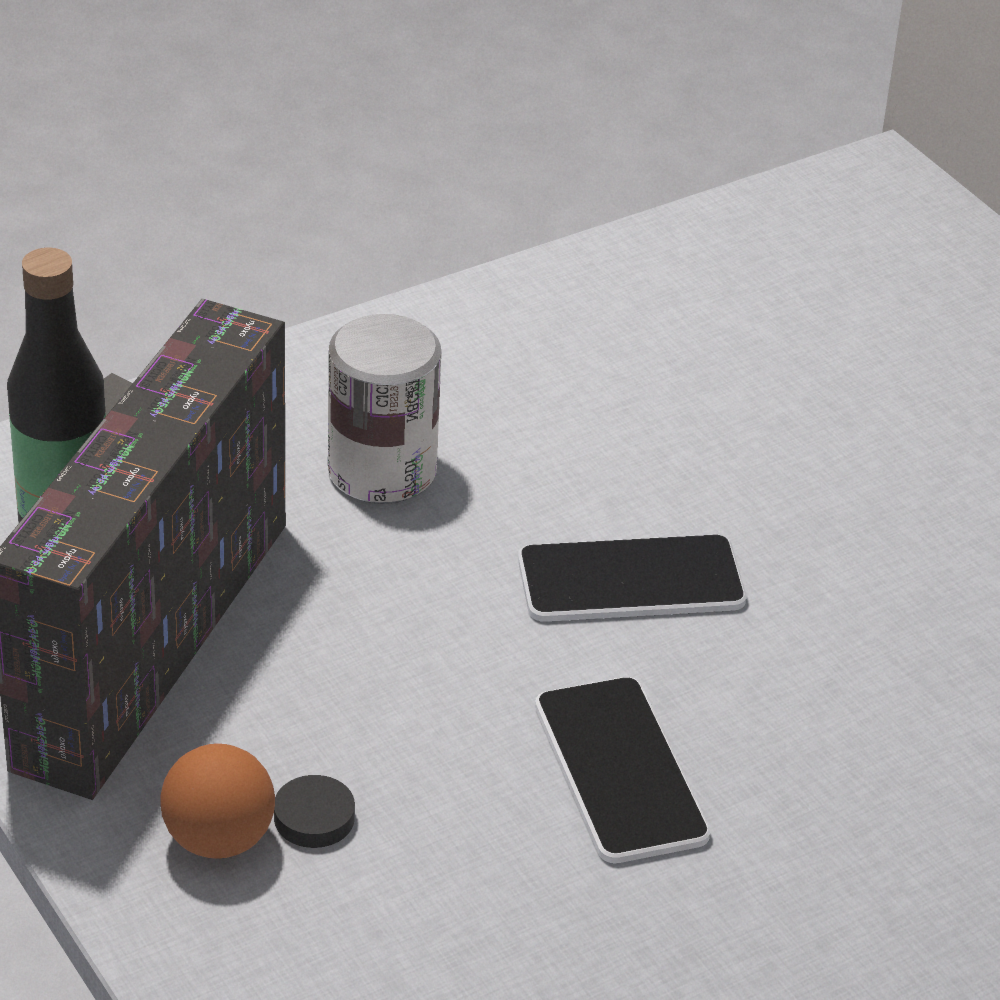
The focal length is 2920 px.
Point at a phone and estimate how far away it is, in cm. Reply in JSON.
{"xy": [621, 770], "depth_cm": 177.2}
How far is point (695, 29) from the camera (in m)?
3.865
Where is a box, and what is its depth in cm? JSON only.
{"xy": [141, 547], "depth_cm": 170.6}
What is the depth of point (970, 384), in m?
2.090
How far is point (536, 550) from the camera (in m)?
1.921
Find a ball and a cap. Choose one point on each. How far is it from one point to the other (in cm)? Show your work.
Ball: pixel (217, 801), depth ≈ 167.1 cm
Cap: pixel (314, 811), depth ≈ 173.0 cm
Difference across the image ≈ 5.3 cm
Depth difference = 173.0 − 167.1 = 5.9 cm
Total distance = √(difference across the image² + depth difference²) = √(5.3² + 5.9²) = 7.9 cm
